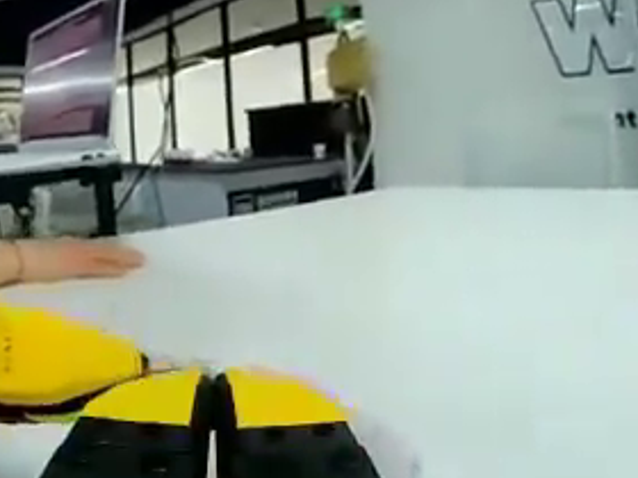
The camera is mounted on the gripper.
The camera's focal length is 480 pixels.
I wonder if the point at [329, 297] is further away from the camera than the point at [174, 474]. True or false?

True.

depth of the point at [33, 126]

74.2 cm.

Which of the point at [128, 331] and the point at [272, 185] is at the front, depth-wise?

The point at [128, 331].

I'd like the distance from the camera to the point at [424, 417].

22.6 cm.

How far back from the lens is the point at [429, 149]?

382.9 cm.

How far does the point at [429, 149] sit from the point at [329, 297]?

360.5 cm.

